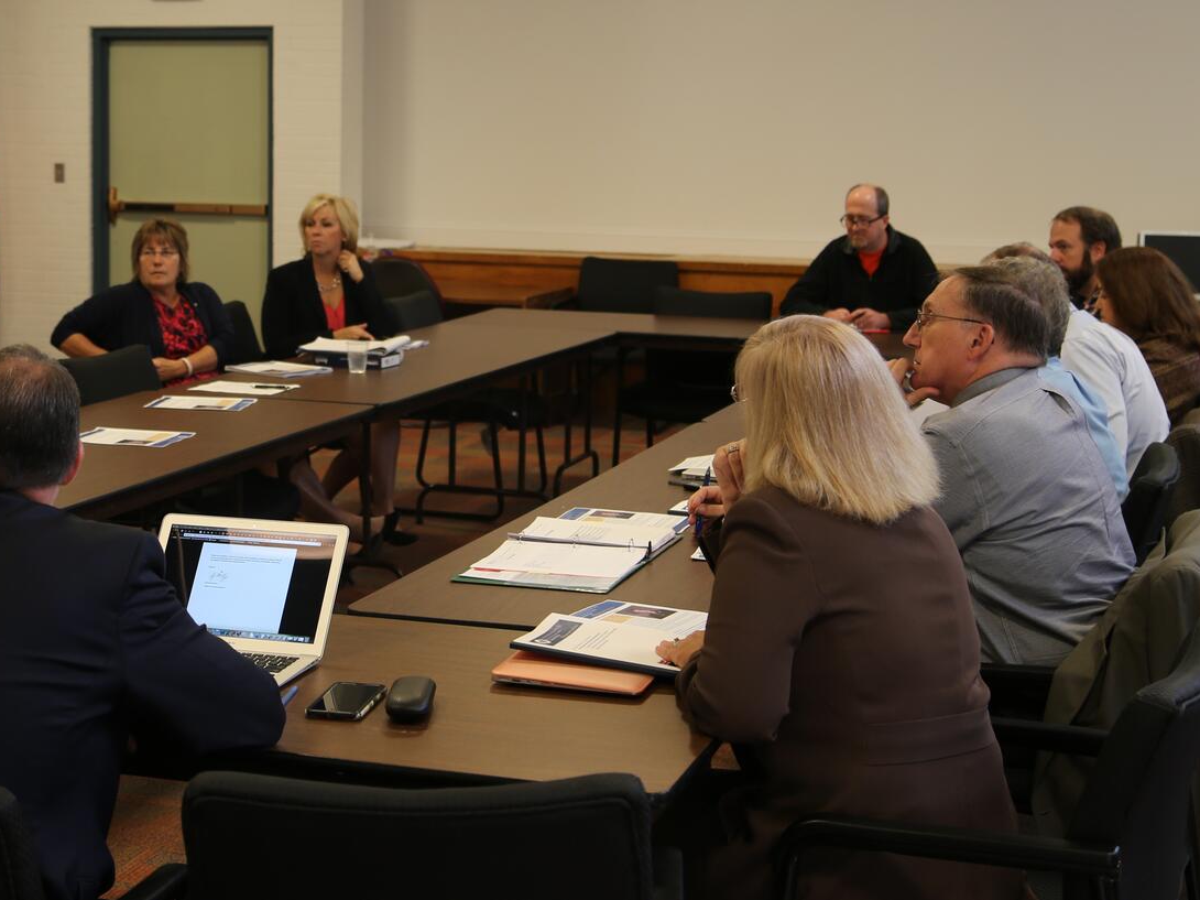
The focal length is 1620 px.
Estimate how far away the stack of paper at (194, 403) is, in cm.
481.2
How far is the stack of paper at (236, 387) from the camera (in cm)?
514.5
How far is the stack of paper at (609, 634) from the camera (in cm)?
252.1
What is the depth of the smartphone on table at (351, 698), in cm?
224.6
